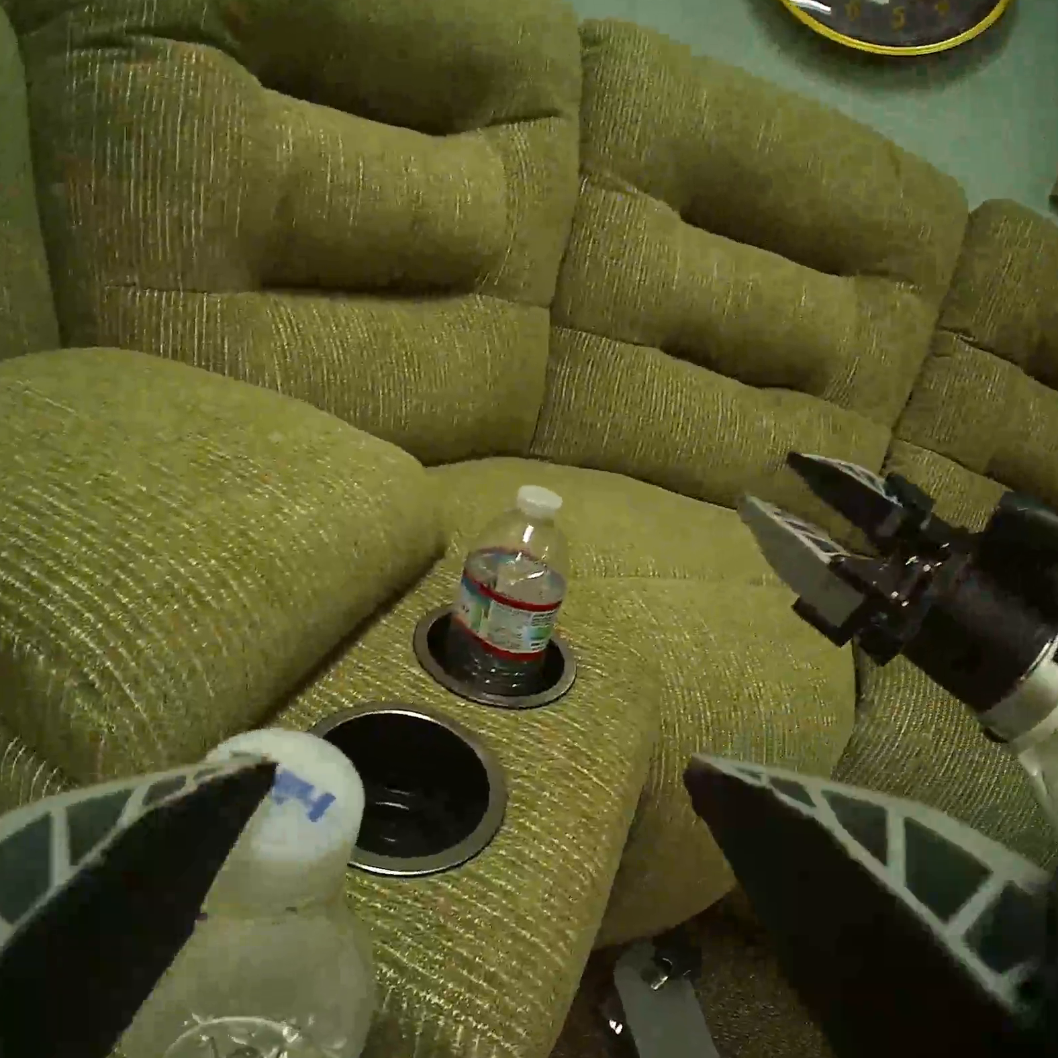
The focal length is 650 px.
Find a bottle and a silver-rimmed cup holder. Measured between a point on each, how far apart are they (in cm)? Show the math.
Bottle: at (519, 561), depth ≈ 37.9 cm
Silver-rimmed cup holder: at (429, 774), depth ≈ 36.1 cm
Difference across the image ≈ 13.0 cm
Depth difference = 37.9 − 36.1 = 1.8 cm
Total distance = √(difference across the image² + depth difference²) = √(13.0² + 1.8²) = 13.1 cm
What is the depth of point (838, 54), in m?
1.159
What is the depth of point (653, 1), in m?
1.247
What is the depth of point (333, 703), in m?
0.358
